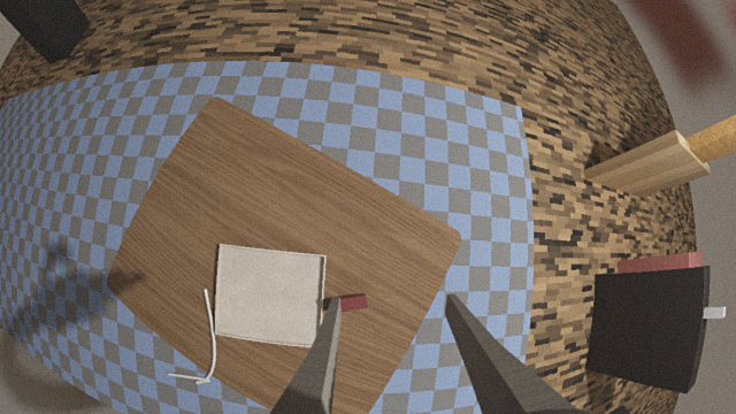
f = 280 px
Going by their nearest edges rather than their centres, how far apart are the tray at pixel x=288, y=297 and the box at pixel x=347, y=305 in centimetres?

1.1 centimeters

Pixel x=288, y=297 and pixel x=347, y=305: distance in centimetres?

9.9 centimeters

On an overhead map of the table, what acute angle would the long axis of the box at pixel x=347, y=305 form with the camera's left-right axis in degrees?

9°

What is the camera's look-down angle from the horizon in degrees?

76°

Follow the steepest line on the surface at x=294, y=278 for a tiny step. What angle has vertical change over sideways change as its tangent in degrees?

0°

